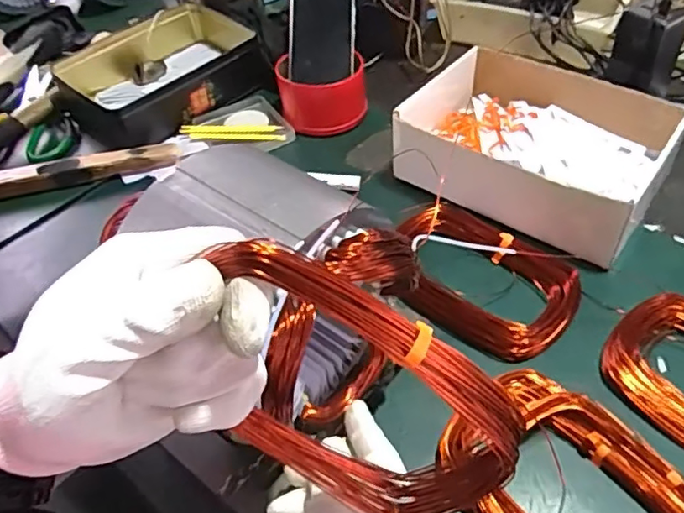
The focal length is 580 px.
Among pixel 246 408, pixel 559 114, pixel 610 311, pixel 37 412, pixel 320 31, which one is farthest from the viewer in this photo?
pixel 320 31

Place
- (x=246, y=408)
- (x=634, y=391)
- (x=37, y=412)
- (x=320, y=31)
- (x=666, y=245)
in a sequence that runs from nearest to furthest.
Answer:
(x=37, y=412), (x=246, y=408), (x=634, y=391), (x=666, y=245), (x=320, y=31)

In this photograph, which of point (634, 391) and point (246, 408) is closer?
point (246, 408)

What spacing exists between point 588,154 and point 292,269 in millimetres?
483

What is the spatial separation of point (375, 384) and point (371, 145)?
0.345m

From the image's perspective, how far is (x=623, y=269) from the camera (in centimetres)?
52.6

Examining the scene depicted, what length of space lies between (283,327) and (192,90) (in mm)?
487

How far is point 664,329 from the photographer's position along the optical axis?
1.545 feet

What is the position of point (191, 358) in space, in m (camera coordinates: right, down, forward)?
(-0.056, 0.038, 0.220)

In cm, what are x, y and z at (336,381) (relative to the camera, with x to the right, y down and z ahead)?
(-0.3, 8.6, 40.0)

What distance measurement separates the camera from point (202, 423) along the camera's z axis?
23.9 cm

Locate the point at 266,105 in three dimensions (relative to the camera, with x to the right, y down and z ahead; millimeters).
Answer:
(-97, -196, 751)

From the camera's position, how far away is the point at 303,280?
0.211 m

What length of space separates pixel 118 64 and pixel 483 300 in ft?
1.981

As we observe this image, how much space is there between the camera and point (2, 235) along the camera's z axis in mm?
618

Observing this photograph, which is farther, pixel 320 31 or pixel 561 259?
pixel 320 31

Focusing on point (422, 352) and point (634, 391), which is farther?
point (634, 391)

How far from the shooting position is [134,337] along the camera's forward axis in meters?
0.206

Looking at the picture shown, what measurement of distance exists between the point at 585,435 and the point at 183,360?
1.023 feet

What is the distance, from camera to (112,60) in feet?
2.605

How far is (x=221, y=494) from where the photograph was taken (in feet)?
1.282

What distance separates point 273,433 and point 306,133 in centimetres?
49.4

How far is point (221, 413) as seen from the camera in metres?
0.243
